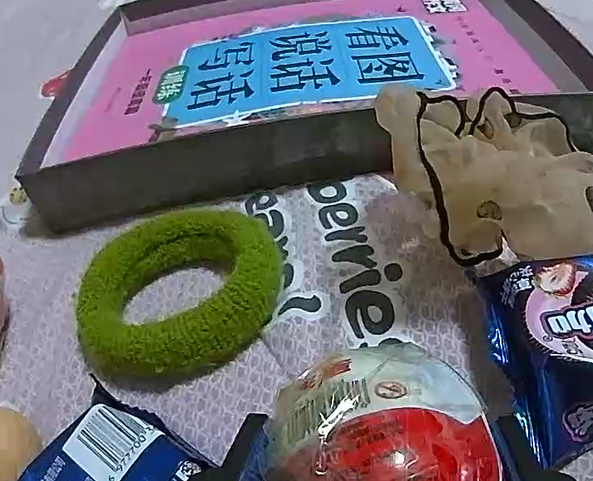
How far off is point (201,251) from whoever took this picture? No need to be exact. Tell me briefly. 8 inches, roughly.
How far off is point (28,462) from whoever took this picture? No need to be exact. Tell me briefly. 5 inches, roughly.
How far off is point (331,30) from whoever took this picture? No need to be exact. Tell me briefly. 14 inches, roughly.
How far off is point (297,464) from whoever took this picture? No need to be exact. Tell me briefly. 4 inches, roughly.
